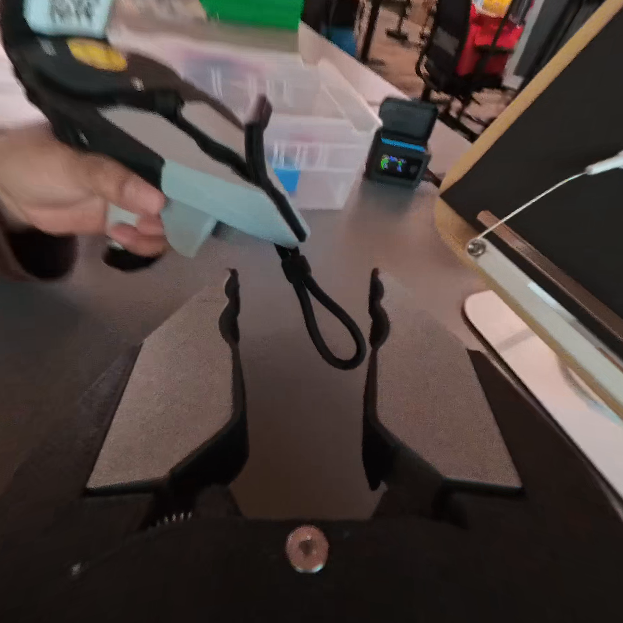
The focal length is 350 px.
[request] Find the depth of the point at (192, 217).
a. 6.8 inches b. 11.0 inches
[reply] a. 6.8 inches
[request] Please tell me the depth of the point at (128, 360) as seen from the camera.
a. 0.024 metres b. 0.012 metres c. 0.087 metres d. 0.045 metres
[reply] c. 0.087 metres
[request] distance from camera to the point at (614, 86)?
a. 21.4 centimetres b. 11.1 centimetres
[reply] a. 21.4 centimetres
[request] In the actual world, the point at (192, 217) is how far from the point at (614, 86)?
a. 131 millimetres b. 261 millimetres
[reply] b. 261 millimetres
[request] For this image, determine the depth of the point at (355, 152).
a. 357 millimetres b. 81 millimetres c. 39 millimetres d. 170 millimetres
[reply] a. 357 millimetres
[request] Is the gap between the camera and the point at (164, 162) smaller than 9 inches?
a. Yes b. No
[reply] a. Yes
